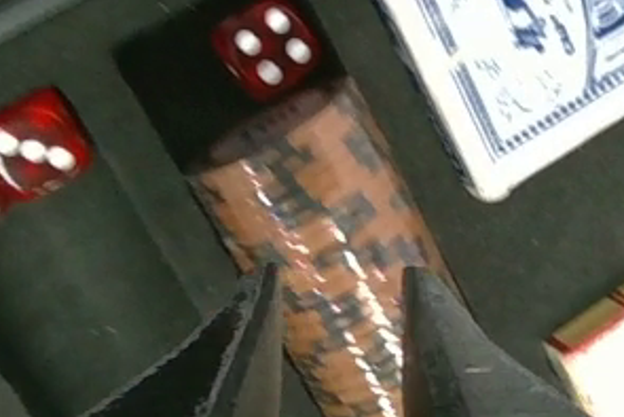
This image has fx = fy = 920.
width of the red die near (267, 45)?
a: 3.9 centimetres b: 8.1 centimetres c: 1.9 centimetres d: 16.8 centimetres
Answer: c
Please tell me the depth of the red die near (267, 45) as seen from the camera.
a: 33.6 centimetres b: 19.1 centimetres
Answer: b
